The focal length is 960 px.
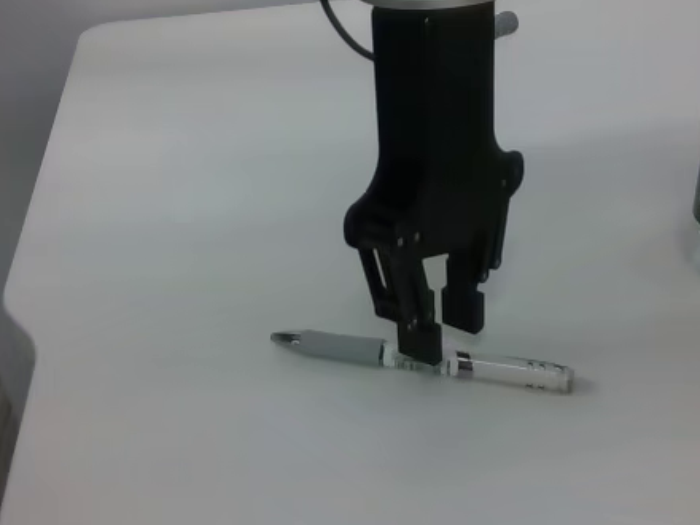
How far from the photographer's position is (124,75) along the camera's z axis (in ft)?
2.38

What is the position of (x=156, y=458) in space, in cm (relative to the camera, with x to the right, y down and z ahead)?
(-7.9, 8.1, 39.8)

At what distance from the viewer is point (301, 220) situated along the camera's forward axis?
0.54m

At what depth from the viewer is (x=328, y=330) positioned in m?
0.46

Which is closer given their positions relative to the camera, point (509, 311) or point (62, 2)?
point (509, 311)

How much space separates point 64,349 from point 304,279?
0.12 m

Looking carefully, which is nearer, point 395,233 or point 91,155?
point 395,233

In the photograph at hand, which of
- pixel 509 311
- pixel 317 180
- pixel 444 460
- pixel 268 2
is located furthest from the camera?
pixel 268 2

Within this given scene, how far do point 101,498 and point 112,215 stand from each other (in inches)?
8.62

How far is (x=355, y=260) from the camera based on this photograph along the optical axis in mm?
507

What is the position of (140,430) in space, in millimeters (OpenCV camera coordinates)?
(-89, 71, 412)

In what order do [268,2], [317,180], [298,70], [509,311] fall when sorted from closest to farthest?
[509,311] → [317,180] → [298,70] → [268,2]

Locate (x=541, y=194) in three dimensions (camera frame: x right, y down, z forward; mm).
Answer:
(110, -39, 548)

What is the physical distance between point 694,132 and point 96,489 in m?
0.42

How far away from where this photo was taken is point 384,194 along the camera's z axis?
0.37m

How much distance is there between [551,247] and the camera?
505 millimetres

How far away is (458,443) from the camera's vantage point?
39.2 centimetres

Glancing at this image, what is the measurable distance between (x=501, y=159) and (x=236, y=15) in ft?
1.64

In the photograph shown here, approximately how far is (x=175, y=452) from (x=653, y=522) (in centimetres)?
19.0

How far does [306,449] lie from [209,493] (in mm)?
43

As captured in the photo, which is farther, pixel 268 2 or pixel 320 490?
pixel 268 2

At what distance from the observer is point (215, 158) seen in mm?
610

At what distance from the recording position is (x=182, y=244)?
530mm
